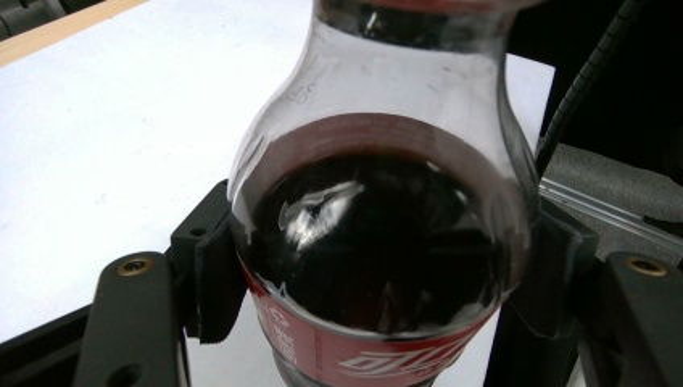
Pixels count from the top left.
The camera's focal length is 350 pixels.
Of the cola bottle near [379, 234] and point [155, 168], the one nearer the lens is the cola bottle near [379, 234].
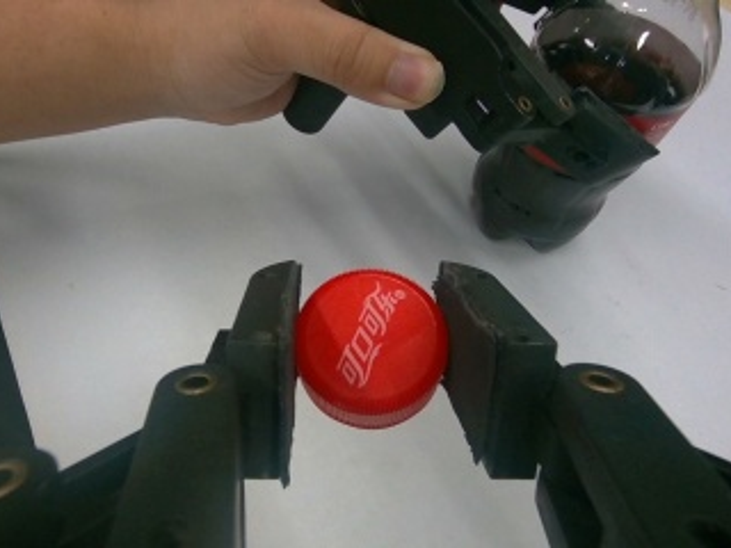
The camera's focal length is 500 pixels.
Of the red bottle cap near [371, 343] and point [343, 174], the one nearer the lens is the red bottle cap near [371, 343].
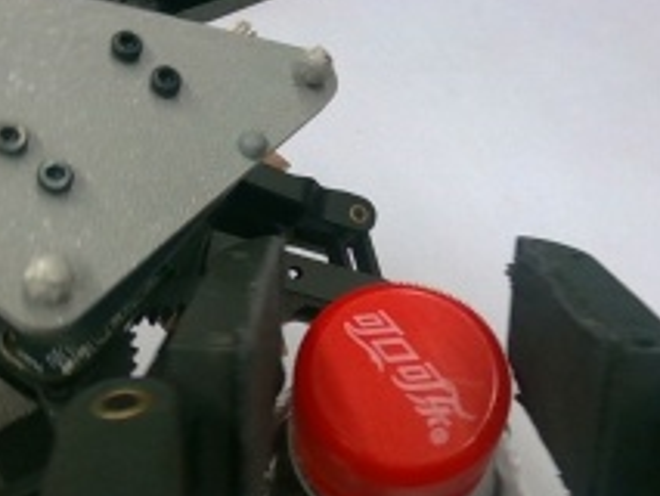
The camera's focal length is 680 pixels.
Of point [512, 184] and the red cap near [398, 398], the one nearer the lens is the red cap near [398, 398].
